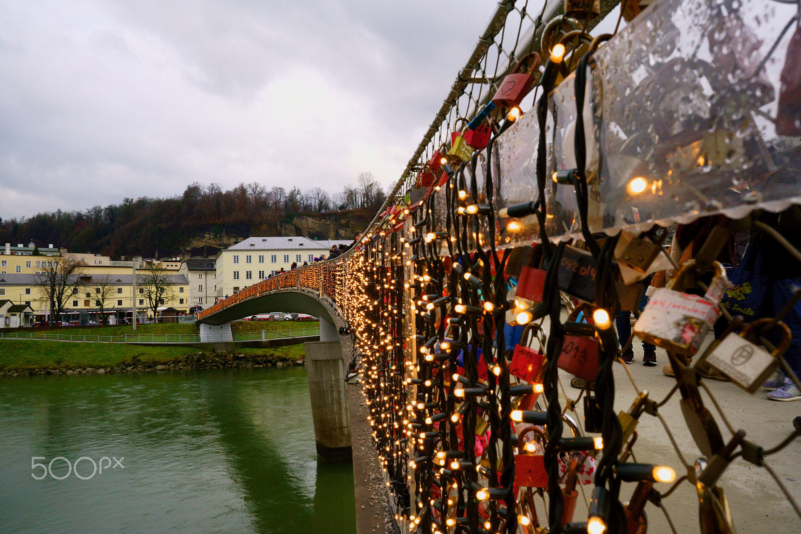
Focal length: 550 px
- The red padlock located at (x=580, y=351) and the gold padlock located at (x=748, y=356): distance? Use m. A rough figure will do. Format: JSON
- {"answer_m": 0.16}
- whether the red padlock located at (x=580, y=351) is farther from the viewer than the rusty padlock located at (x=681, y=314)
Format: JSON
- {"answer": true}
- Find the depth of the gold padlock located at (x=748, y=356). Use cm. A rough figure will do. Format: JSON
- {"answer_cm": 32}
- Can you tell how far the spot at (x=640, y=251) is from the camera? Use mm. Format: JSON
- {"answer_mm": 385}
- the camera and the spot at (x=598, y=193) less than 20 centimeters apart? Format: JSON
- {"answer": false}
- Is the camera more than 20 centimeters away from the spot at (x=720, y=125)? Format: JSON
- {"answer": true}
